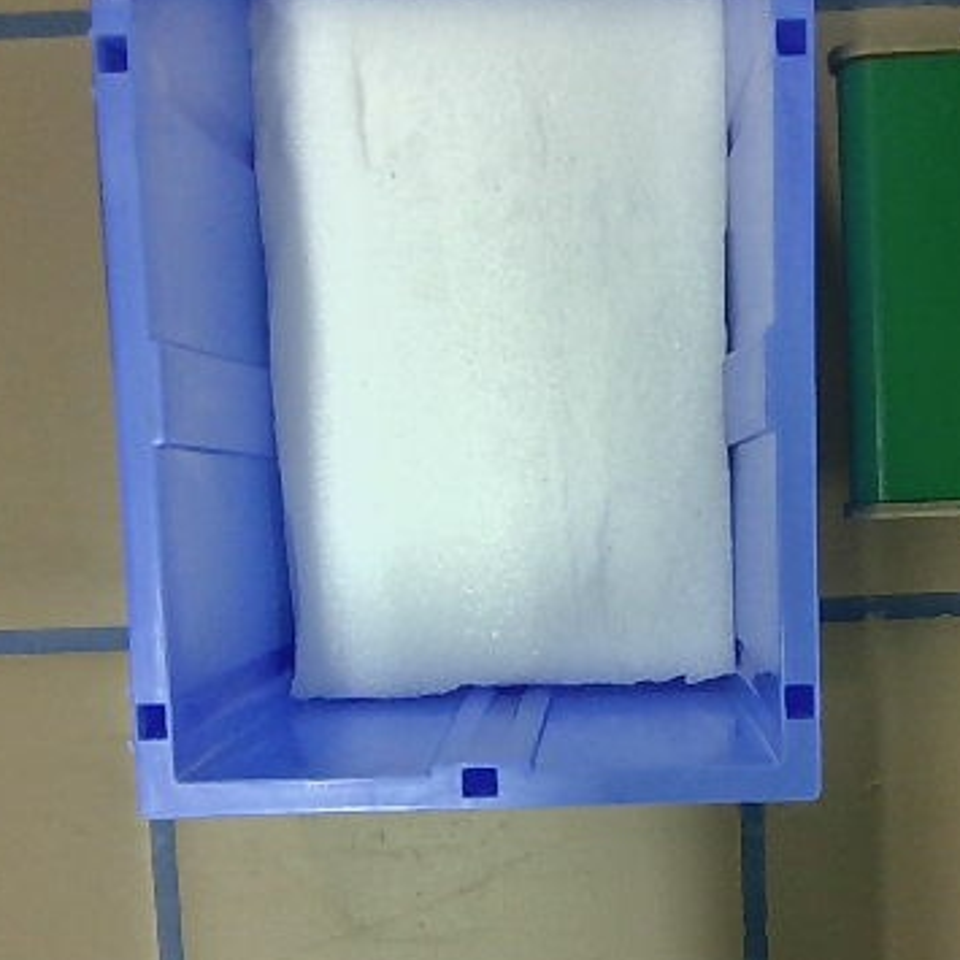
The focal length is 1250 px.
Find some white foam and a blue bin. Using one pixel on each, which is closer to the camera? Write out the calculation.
White foam: at (493, 158), depth ≈ 45.9 cm
Blue bin: at (228, 745), depth ≈ 40.8 cm
Depths: 40.8 < 45.9
Closer: blue bin
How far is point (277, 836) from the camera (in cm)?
51.3
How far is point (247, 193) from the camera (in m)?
0.453
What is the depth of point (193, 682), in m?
0.386
